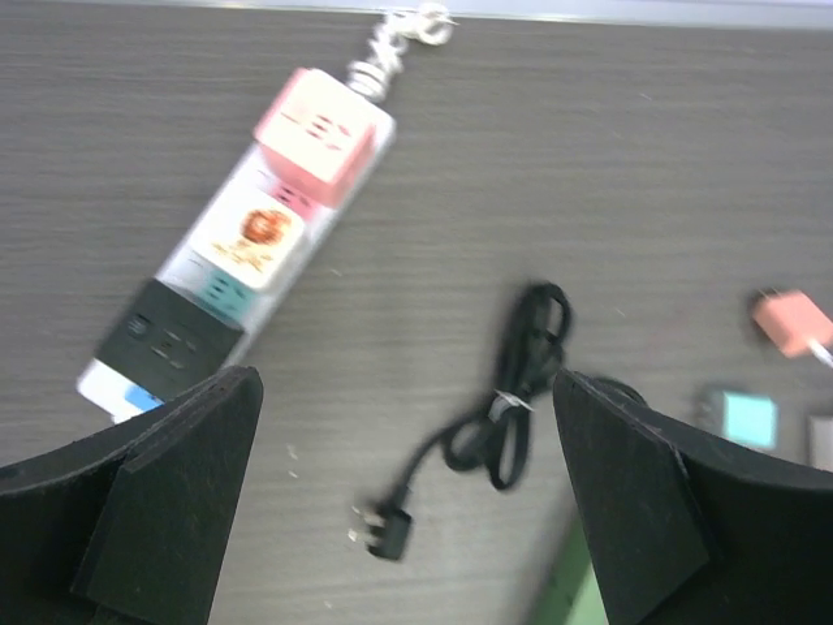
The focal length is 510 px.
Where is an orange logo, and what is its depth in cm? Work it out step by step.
Position in the image: (260, 235)
Opposite edges: (248, 217), (284, 235)
Span in the image = √((284 − 248)² + (235 − 217)²) = 40 px
Physical span ≈ 2.5 cm
Depth = focal length × physical span / span in the image = 510 × 2.5 / 40 = 31.9 cm
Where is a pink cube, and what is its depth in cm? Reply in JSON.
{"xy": [318, 129], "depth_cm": 33.1}
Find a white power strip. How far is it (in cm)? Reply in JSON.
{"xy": [109, 387], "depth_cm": 35.9}
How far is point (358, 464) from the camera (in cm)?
40.1
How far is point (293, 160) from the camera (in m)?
0.328
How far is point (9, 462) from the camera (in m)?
0.377
